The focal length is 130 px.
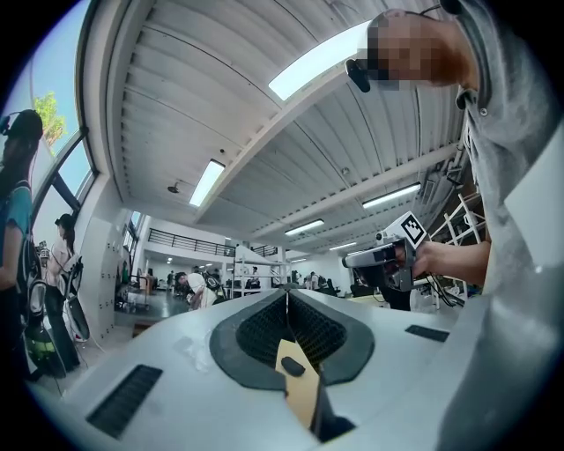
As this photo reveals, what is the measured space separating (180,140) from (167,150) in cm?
27.4

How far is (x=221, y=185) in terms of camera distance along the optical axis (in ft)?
6.06

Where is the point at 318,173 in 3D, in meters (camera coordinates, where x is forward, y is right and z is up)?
(1.984, 0.543, 0.804)

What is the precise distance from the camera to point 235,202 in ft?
8.21

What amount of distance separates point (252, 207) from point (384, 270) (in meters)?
2.67

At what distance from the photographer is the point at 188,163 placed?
156.3 cm

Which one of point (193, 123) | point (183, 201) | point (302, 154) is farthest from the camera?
point (183, 201)

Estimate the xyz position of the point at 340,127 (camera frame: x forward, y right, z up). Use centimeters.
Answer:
(128.5, 66.1, 114.5)

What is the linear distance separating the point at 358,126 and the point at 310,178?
1028 mm

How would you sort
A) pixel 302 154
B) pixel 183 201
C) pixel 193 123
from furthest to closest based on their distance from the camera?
pixel 183 201 > pixel 302 154 > pixel 193 123

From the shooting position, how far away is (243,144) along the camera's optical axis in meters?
1.45

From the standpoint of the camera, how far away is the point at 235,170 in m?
1.63

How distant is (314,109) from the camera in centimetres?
111.8

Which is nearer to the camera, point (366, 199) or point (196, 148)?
point (196, 148)

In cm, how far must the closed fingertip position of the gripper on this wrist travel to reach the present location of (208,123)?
177.1

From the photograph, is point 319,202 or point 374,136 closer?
point 374,136

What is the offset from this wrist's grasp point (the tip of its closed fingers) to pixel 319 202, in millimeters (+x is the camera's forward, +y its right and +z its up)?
(2555, 721, 523)

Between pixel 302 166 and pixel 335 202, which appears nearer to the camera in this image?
pixel 302 166

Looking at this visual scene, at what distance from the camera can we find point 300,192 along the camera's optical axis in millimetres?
2389

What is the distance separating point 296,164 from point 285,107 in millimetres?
809

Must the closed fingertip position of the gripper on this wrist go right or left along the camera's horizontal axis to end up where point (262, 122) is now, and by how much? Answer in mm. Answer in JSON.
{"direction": "left", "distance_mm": 245}

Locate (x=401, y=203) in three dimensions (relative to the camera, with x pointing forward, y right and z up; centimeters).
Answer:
(276.2, 302.4, 54.4)

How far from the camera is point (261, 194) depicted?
2.36 meters

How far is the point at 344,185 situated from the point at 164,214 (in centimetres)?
373.0

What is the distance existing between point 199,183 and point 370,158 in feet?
8.05

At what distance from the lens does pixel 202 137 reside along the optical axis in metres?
1.28

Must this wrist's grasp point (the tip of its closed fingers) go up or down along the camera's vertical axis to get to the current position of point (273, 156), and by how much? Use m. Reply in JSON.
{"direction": "up", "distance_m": 0.973}
